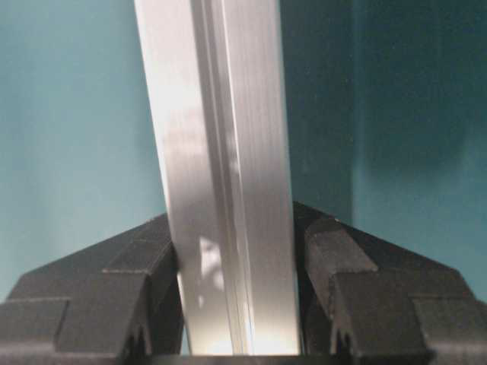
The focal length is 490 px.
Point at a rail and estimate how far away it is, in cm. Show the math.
Position in the image: (221, 136)
Opposite edges: (162, 181), (289, 172)
Apparent span = sqrt((289 - 162)^2 + (181 - 172)^2) = 127 px
True span: about 3.0 cm
Distance from the camera = focal length * true span / apparent span = 490 * 3.0 / 127 = 11.6 cm
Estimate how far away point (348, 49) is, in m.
0.16
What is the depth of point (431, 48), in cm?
16.1
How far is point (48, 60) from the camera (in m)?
0.17
